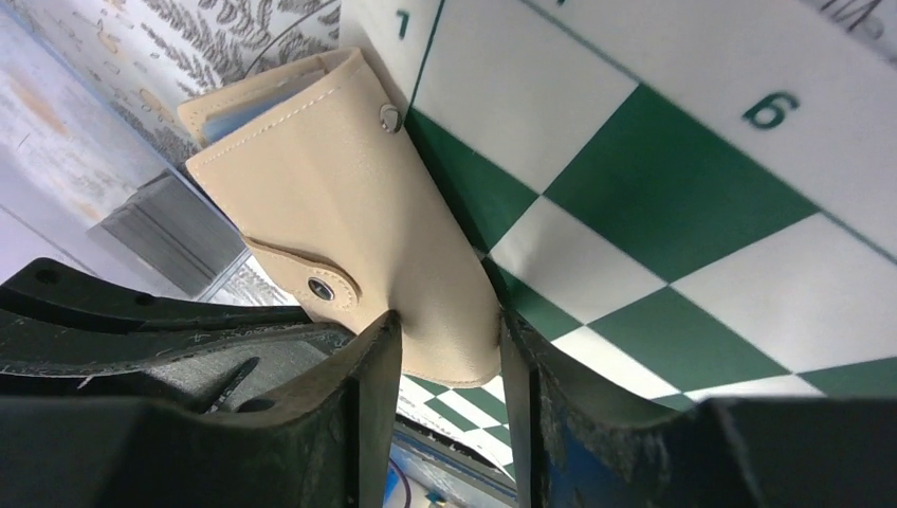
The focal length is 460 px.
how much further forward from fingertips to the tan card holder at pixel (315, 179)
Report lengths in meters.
0.006 m
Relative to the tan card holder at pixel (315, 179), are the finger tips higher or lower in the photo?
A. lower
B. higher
A
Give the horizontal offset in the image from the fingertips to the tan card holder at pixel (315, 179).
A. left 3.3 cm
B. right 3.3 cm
A
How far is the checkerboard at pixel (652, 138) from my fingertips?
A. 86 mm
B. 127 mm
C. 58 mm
A
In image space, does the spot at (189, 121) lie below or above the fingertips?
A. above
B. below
A
